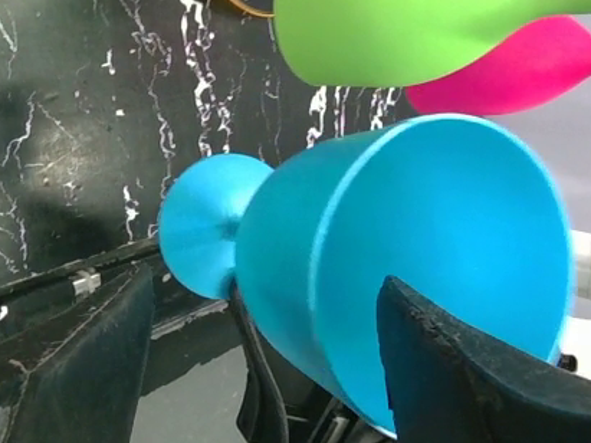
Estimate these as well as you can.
Estimate the distance from the camera to the point at x=203, y=32. I need it in mm.

420

Determine whether the point at x=286, y=301 is located at a distance greater than 60mm from the camera.

yes

Which is further off, the point at x=312, y=255 or the point at x=66, y=160?

point at x=66, y=160

